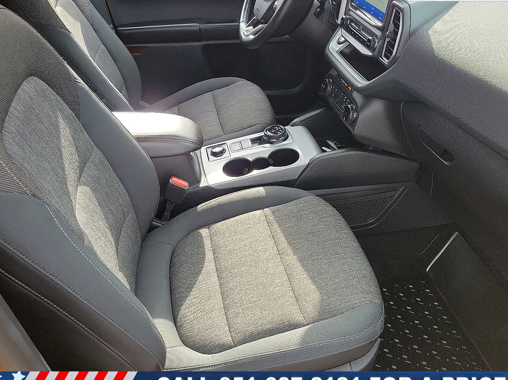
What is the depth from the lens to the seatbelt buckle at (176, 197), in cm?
108.7
